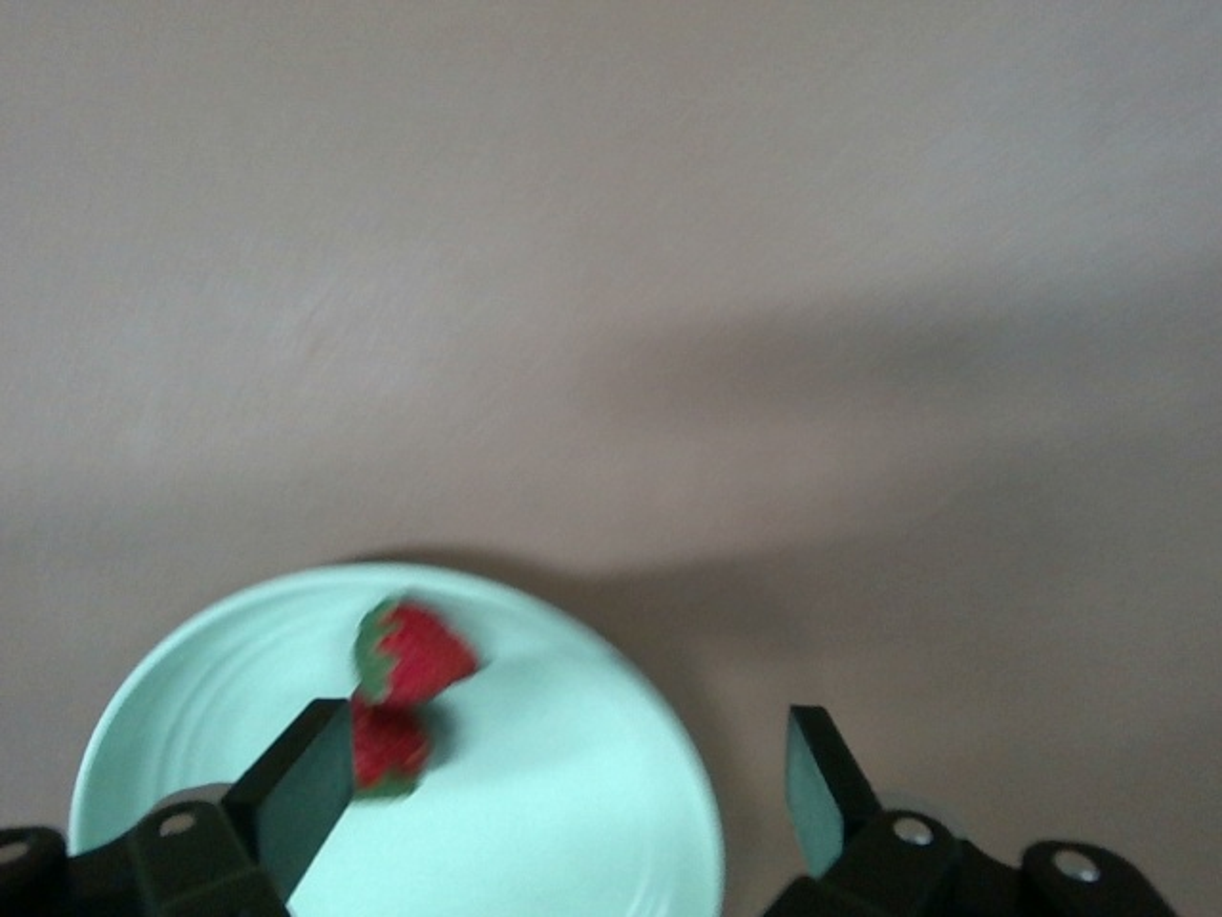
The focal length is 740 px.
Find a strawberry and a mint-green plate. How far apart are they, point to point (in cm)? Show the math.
Strawberry: at (409, 658), depth ≈ 21.1 cm
Mint-green plate: at (562, 801), depth ≈ 24.0 cm
Offset across the image ≈ 6.8 cm
Depth offset = 24.0 - 21.1 = 2.9 cm
Distance = sqrt(offset across the image^2 + depth offset^2) = sqrt(6.8^2 + 2.9^2) = 7.4 cm
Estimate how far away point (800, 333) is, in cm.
22.1
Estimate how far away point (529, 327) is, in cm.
22.1
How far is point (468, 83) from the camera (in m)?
0.209
